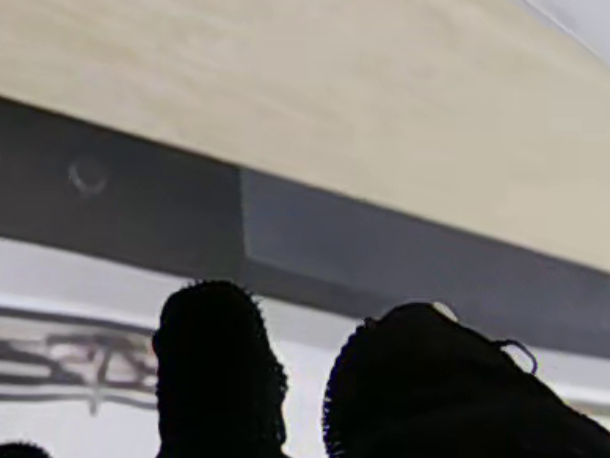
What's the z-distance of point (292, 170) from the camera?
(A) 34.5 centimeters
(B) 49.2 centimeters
B

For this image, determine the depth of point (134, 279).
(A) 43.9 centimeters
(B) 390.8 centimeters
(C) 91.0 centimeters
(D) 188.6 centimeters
A

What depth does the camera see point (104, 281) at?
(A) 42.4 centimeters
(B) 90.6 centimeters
A

